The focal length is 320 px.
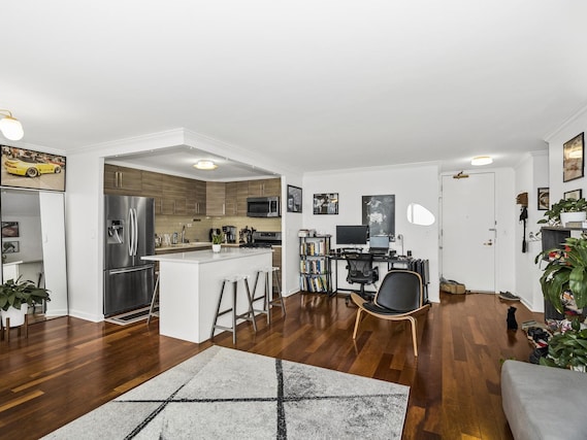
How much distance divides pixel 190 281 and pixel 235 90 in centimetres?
223

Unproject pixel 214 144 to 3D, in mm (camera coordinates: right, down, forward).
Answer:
(-1025, -968, 4106)

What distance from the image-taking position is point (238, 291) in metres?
4.53

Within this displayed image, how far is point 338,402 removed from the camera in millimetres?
2493

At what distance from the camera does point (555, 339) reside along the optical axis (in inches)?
92.9

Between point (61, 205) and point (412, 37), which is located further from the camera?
point (61, 205)

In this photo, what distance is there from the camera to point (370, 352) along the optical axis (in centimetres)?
348

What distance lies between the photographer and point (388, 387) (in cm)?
273

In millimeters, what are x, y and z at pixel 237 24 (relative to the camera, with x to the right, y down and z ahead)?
(-305, -1066, 1742)

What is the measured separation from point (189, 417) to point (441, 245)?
5945mm

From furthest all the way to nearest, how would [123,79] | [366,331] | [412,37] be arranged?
[366,331], [123,79], [412,37]

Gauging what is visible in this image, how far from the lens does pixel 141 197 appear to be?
524cm

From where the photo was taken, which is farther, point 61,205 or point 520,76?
point 61,205

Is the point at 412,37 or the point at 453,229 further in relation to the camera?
the point at 453,229

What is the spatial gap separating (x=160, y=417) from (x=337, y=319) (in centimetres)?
289

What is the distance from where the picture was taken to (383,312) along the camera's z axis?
3812 mm

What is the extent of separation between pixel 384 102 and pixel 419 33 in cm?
105

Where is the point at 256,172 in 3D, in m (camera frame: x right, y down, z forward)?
(-0.77, -0.97, 6.58)

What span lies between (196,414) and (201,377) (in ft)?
1.83

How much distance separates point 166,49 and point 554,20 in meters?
2.19

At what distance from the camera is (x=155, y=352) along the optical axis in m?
3.35

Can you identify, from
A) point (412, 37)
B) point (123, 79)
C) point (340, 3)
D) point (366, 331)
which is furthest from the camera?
point (366, 331)

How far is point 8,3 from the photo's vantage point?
5.06 ft
